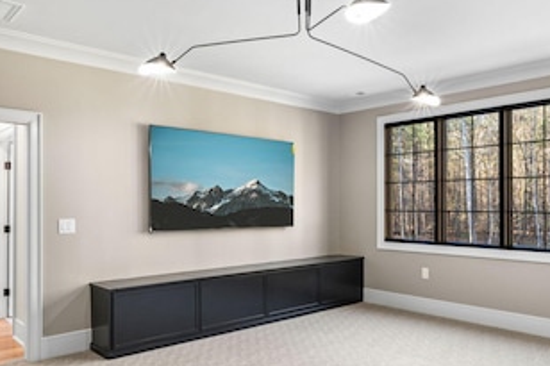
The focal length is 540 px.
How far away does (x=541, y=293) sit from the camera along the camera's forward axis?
479 centimetres

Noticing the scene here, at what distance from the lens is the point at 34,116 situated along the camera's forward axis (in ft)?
15.0

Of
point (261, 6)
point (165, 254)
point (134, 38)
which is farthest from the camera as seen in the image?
point (165, 254)

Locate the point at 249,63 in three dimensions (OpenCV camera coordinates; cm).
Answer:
(-22, -112, 513)

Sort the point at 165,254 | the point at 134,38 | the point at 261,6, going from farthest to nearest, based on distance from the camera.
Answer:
the point at 165,254 → the point at 134,38 → the point at 261,6

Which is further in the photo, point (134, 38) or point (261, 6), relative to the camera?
point (134, 38)

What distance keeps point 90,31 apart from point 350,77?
2.53 meters

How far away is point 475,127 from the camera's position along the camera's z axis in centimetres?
552

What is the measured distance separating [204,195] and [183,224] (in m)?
0.38

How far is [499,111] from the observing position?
17.3 feet

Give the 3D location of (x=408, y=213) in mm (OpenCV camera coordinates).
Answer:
(1590, 362, 6208)

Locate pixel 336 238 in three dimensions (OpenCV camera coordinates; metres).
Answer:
(0.83, 0.73, 6.95)

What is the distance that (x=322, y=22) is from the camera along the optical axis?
3731 mm

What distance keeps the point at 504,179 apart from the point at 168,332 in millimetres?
3531

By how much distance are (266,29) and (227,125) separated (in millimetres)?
1894

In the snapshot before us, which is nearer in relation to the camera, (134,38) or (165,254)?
(134,38)

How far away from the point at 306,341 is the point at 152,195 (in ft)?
6.56

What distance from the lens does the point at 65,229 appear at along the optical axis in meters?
4.73

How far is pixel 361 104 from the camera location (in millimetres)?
6605

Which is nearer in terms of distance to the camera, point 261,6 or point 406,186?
point 261,6

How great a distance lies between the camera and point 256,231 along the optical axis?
6.12 meters

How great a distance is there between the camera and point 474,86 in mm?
5430

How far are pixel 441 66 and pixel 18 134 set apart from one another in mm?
3807
